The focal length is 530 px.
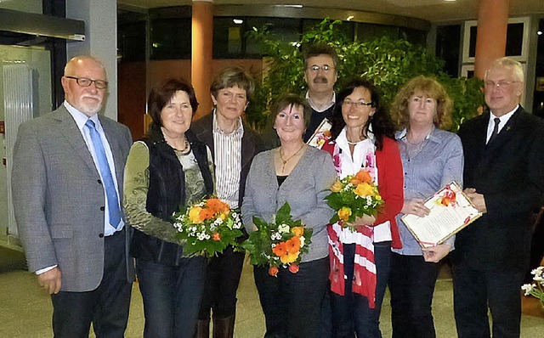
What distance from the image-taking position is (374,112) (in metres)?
2.99

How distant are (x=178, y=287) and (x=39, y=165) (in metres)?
0.91

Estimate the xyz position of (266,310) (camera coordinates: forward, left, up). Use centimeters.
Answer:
(304, 3, -82)

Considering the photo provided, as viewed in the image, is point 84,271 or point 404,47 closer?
point 84,271

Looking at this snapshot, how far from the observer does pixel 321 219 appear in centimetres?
273

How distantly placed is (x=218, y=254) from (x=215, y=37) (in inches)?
356

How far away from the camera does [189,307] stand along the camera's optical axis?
2.72m

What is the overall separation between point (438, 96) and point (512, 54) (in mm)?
9885

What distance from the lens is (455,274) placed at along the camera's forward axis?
10.6 feet

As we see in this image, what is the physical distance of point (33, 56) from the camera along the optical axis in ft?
18.6

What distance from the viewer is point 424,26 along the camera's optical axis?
491 inches

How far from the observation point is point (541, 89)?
11.5 meters

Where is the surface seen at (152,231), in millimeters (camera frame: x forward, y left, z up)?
(2543, 577, -302)

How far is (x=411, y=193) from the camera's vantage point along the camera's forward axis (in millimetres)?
2994

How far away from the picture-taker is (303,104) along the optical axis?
9.60ft

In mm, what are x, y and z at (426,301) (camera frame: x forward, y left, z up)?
(2998, -879, -753)

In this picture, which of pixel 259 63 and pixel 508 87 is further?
pixel 259 63

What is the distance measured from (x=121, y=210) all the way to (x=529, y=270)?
4.08 meters

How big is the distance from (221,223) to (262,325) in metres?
2.23

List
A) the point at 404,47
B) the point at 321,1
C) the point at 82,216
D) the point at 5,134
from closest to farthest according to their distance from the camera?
the point at 82,216, the point at 404,47, the point at 5,134, the point at 321,1

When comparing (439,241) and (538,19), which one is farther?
(538,19)

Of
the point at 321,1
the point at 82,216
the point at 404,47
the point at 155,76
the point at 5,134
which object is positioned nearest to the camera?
the point at 82,216

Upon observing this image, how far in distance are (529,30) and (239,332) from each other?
33.0 ft
